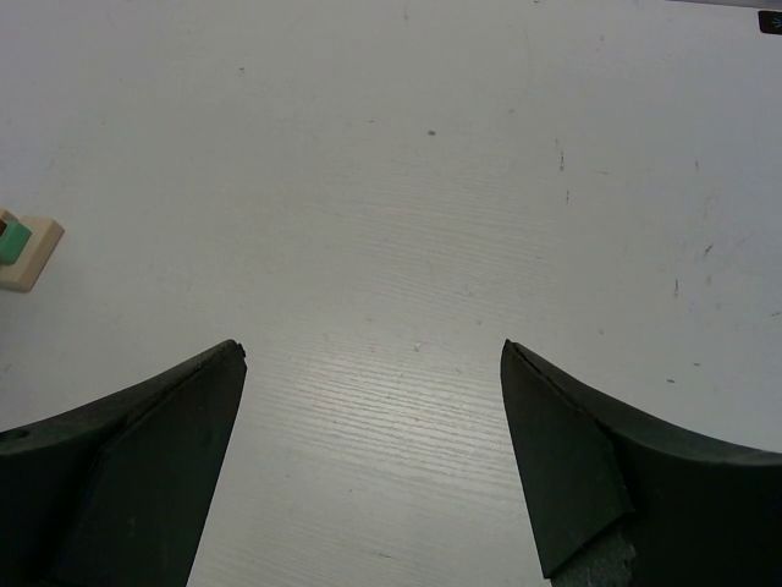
Which way should the camera pan to bring the round mint-green block near (15, 237) to the centre of the view, left or right?

left

To push the round mint-green block near (15, 237) off the farther of the photo's left and right edges, which side of it do I poke, right or left?

left

